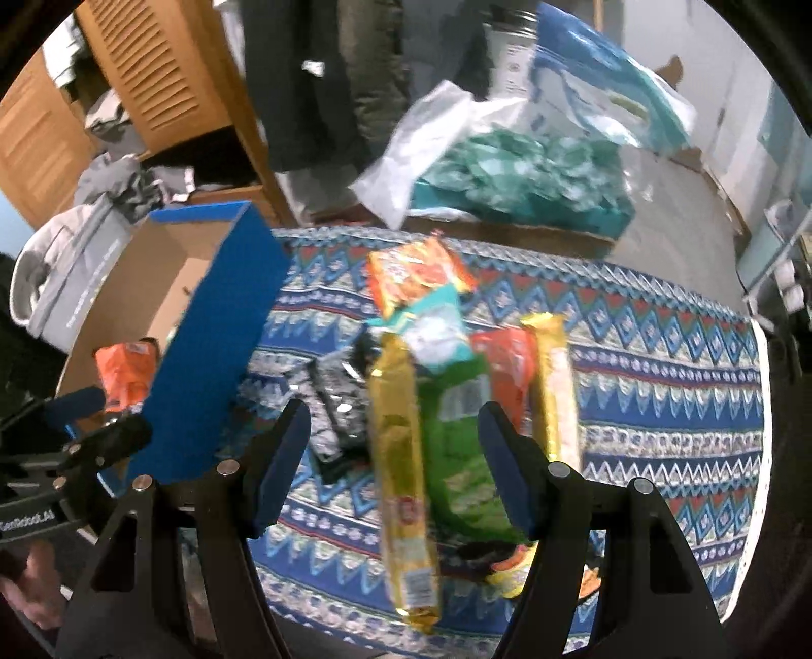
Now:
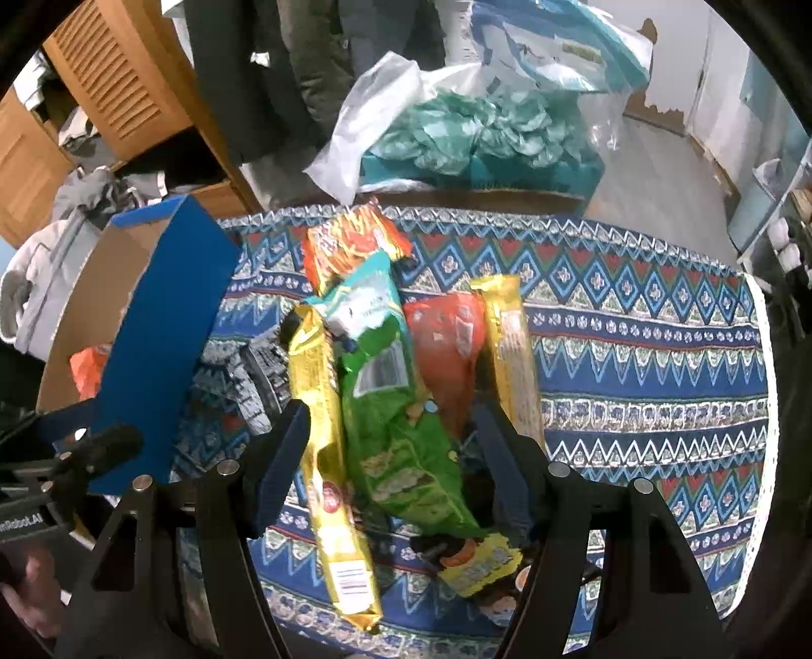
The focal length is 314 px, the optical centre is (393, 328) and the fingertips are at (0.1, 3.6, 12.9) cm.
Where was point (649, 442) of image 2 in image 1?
[661, 466]
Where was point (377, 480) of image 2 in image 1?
[456, 494]
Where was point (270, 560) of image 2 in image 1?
[319, 570]
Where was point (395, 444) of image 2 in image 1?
[473, 463]
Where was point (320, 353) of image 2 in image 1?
[405, 378]
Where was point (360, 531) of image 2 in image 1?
[433, 540]
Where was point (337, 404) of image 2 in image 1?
[420, 426]
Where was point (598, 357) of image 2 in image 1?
[624, 391]
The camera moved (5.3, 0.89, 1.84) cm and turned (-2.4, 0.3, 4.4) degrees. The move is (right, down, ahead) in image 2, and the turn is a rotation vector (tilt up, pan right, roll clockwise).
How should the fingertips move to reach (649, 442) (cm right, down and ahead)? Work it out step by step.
Match in image 1: (661, 466)
Lens distortion: too large to triangulate
Estimated depth ≈ 18.6 cm
Right of the camera ≈ 21.7 cm
Down from the camera ≈ 9.7 cm
Offset = (right, down, depth) − fingertips = (21.7, 9.7, 18.6) − (0.1, 3.6, 12.9) = (21.6, 6.1, 5.7) cm
Between the fingers? no
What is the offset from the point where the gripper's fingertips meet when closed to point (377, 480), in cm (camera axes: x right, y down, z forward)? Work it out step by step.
Match in image 1: (456, 494)
Lens distortion: too large to triangulate
Estimated depth ≈ 15.0 cm
Right of the camera ≈ -0.8 cm
Down from the camera ≈ 7.9 cm
Offset = (right, down, depth) − fingertips = (-0.8, 7.9, 15.0) − (0.1, 3.6, 12.9) = (-0.9, 4.3, 2.1) cm
Between the fingers? no
